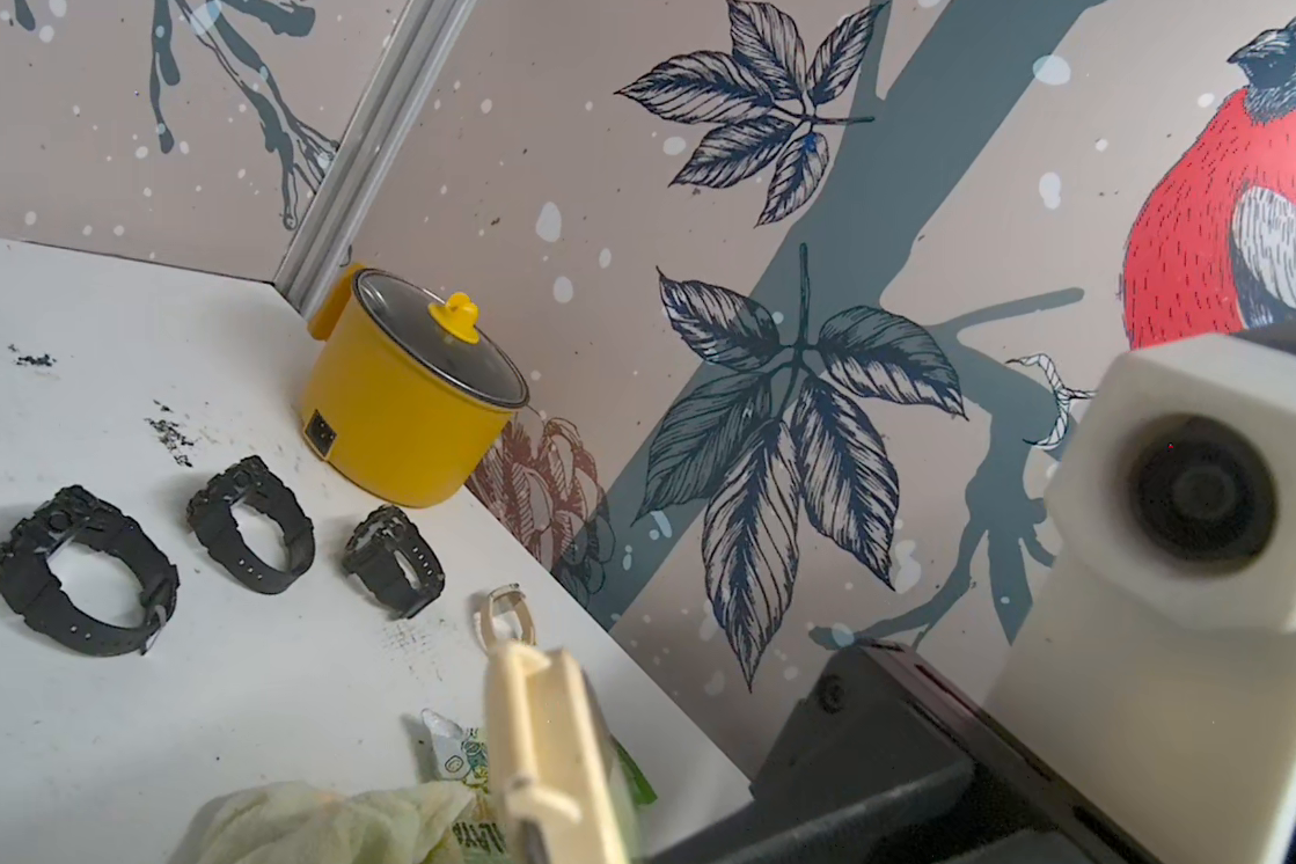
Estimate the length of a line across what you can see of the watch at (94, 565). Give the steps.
Real size ≈ 7.5 cm
Opposite edges: (45, 634), (129, 517)
Size in the image = √((129 − 45)² + (634 − 517)²) = 144 px
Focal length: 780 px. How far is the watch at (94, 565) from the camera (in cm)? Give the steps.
Distance from the camera = focal length × real size / size in the image = 780 × 7.5 / 144 = 40.6 cm
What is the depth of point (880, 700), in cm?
15.2
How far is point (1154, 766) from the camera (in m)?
0.13
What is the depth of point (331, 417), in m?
0.63
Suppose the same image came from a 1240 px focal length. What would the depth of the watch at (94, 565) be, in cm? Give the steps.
Distance from the camera = focal length × real size / size in the image = 1240 × 7.5 / 144 = 64.6 cm
